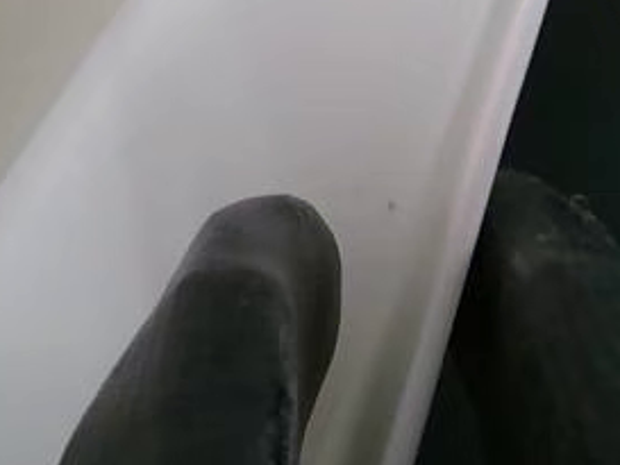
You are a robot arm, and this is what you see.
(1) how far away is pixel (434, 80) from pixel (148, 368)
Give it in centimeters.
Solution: 8.0 centimeters
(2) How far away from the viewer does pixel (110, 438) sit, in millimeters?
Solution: 64 millimeters
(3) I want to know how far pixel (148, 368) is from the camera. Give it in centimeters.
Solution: 6.7 centimeters
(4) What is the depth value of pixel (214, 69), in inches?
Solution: 5.5 inches
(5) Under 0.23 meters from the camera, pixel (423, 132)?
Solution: yes
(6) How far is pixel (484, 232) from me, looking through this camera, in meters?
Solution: 0.082 meters
